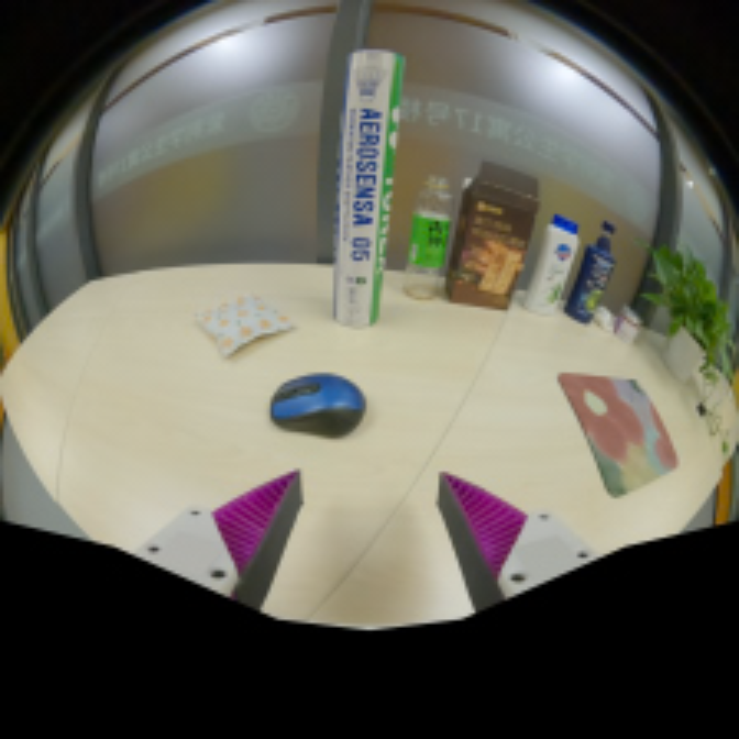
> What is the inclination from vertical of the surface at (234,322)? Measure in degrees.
Approx. 87°.
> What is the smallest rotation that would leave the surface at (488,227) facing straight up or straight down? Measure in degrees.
Approx. 89°.
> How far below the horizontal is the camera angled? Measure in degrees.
Approx. 42°.
